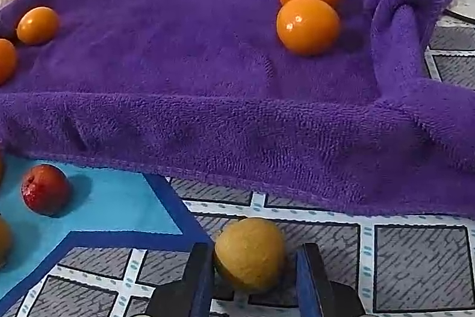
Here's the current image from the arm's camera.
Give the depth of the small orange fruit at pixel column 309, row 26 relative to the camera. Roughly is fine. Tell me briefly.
Its depth is about 18 cm.
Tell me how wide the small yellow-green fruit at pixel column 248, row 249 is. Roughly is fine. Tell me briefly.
About 2 cm across.
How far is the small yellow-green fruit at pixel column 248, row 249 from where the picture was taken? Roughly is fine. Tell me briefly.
Close to 11 cm.
